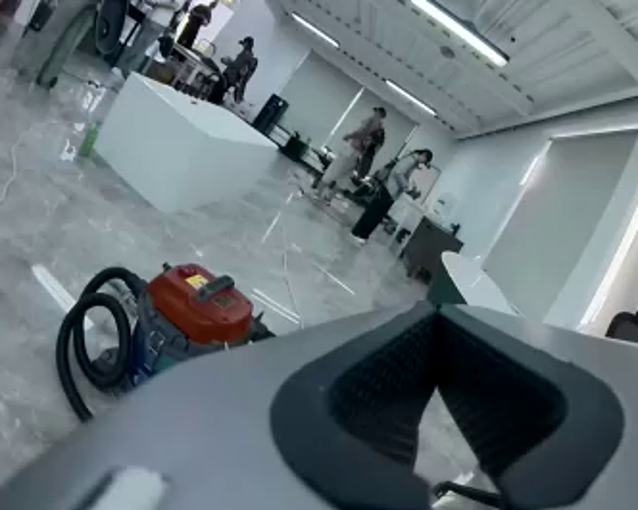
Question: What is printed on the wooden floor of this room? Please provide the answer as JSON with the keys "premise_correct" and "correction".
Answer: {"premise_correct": false, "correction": "The floor is not wooden; it is a glossy grey surface with a marble-like pattern."}

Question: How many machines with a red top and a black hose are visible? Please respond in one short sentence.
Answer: There is one machine with a red top and a black hose.

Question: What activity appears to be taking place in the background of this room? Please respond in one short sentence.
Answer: Several people appear to be standing and working around tables and equipment.

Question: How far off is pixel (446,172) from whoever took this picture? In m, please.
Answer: Somewhere near 5.09 metres.

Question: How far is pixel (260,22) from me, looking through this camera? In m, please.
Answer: The depth is 4.34 metres.

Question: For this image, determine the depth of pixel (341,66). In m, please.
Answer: 4.44 metres or so.

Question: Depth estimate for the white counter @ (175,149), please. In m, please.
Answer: 1.74 metres from the camera.

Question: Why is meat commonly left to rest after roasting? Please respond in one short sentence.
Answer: Resting helps the meat retain its juices when it is carved.

